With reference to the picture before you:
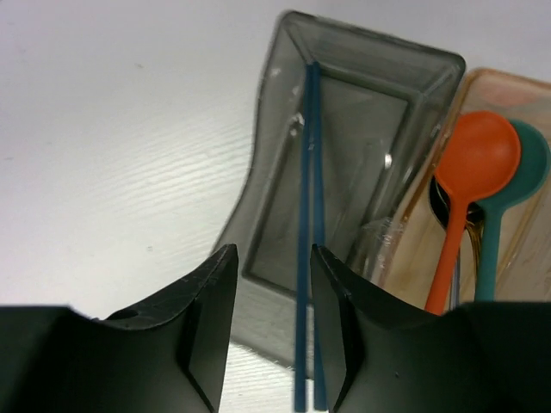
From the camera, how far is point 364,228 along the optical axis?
0.205 metres

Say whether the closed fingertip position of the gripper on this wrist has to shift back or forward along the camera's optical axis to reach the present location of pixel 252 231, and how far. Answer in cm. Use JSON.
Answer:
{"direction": "forward", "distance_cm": 7.7}

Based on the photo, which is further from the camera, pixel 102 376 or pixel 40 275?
pixel 40 275

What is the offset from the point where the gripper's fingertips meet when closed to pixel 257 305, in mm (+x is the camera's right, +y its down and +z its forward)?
(-9, 41, 59)

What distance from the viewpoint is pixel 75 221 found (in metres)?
0.265

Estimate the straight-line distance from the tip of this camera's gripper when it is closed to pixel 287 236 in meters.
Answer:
0.075

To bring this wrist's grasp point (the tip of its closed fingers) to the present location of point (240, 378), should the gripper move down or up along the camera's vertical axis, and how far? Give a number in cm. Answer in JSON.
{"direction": "down", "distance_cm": 10.7}

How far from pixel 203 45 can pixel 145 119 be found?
2.54 inches

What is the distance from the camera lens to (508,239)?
0.191 metres

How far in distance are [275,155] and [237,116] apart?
0.120 ft

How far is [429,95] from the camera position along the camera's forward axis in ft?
0.592

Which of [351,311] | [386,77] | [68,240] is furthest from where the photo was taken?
[68,240]

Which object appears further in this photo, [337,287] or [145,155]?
[145,155]

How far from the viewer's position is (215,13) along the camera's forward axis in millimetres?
214

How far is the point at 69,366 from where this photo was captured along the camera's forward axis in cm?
3.6

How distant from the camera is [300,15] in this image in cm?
14.2

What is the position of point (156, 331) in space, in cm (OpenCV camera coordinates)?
(-1.8, 2.0, 5.2)

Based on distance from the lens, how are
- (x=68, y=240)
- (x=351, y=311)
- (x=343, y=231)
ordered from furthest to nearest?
1. (x=68, y=240)
2. (x=343, y=231)
3. (x=351, y=311)

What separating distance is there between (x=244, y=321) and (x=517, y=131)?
0.171 metres

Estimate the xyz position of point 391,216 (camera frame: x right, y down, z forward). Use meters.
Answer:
(0.059, 0.006, 0.168)

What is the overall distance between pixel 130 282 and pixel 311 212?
151 millimetres

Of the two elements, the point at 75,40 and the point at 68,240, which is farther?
the point at 68,240

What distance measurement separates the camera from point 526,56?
177mm

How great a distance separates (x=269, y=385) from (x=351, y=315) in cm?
20.4

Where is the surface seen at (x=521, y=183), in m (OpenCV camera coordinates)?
(0.122, -0.010, 0.164)

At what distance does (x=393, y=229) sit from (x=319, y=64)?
0.346 ft

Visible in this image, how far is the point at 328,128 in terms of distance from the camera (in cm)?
20.8
